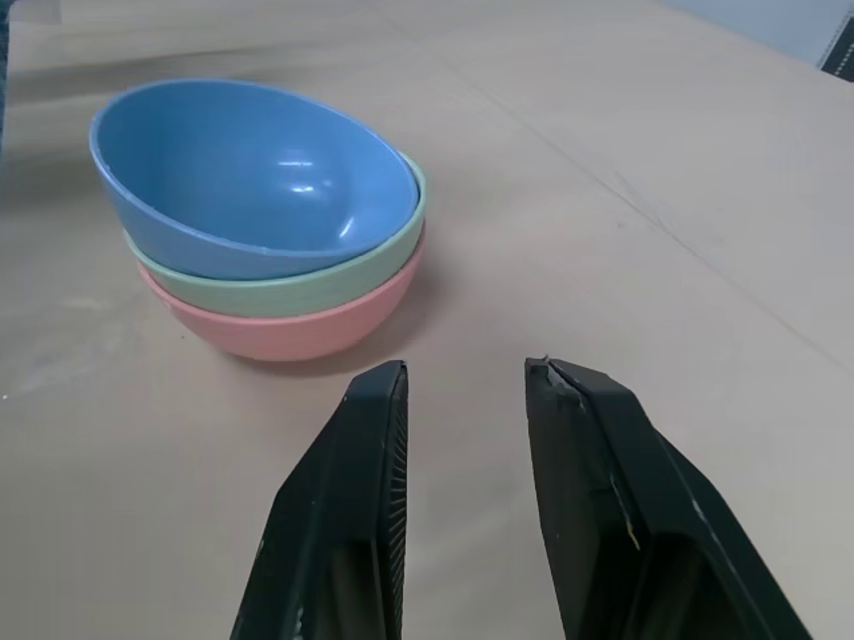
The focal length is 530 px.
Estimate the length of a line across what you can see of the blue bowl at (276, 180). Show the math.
Physical span ~ 13.1 cm
Endpoints: (103, 180), (414, 180)
Apparent span = 414 - 103 = 311 px
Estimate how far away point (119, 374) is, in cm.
26.1
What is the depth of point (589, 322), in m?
0.30
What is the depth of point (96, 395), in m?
0.25
